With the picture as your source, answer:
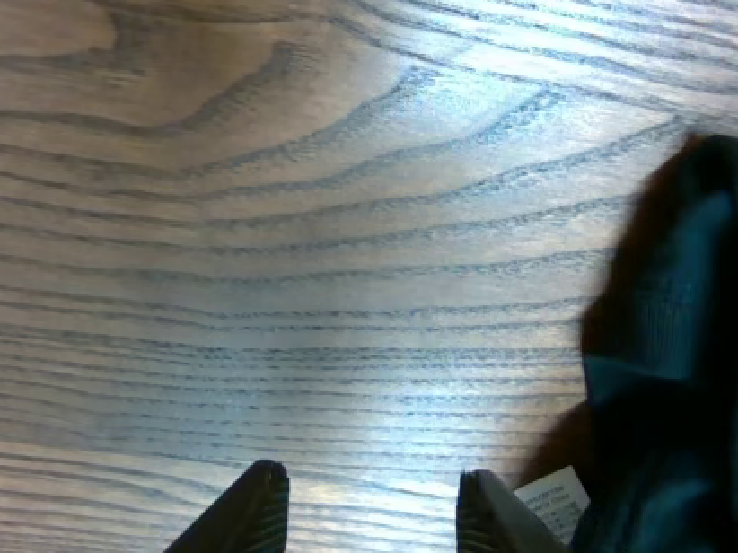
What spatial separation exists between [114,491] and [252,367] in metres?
0.064

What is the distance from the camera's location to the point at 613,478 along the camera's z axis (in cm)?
17.4

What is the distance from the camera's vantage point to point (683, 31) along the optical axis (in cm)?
13.2

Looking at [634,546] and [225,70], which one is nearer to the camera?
[225,70]

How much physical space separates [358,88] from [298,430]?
0.098 meters

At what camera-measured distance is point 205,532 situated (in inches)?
2.65

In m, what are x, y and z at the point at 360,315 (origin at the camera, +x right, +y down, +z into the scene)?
(-0.002, 0.010, 0.158)

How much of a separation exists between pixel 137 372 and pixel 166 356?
0.010 meters

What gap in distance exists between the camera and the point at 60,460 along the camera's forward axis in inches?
6.85

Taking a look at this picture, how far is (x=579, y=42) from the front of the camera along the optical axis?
0.433 ft

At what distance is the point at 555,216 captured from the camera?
148mm

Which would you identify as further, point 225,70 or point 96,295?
point 96,295

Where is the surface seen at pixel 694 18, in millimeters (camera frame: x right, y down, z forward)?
(73, -58, 130)

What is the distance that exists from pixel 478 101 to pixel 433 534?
0.447ft

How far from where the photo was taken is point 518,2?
0.129m

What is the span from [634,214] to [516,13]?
58 mm

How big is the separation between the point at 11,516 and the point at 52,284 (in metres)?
0.085

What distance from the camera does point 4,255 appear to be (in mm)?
148

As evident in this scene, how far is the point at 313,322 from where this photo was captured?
158 millimetres

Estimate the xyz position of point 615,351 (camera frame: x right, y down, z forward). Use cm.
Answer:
(6.9, 2.1, 16.1)

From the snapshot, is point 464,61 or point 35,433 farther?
point 35,433
